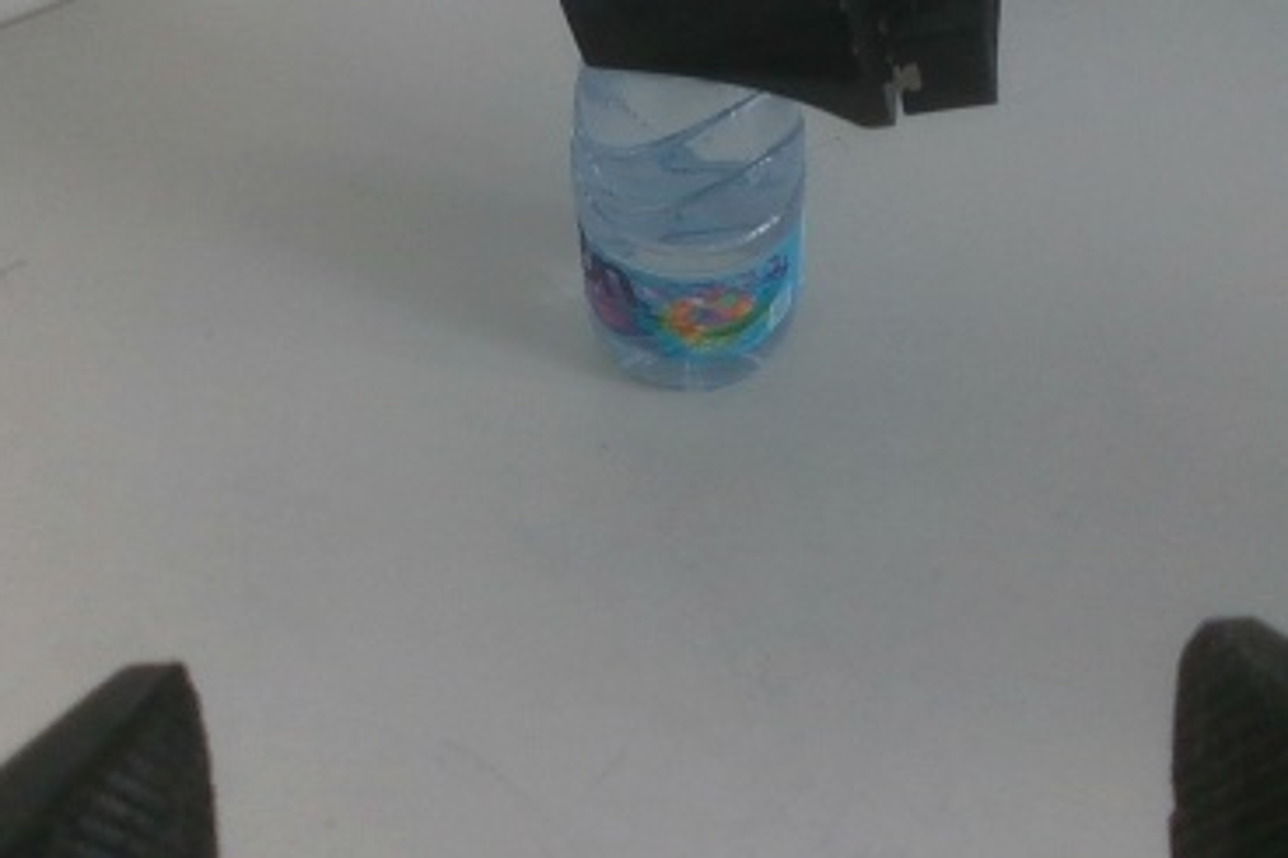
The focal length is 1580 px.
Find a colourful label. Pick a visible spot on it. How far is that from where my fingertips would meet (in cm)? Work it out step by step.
Where the fingertips would meet: pixel (715, 763), depth ≈ 11.9 cm
Colourful label: pixel (691, 316), depth ≈ 44.9 cm
Ahead = object depth − fingertip depth = 44.9 − 11.9 = 33.0 cm
Right of the fingertips ≈ 0.4 cm
Down from the fingertips ≈ -4.0 cm
Straight-line distance = √(ahead² + right² + down²) = √(33.0² + 0.4² + (-4.0)²) = 33.2 cm
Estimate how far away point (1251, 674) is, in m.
0.106
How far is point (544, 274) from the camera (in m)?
0.515
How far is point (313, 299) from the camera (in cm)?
51.3
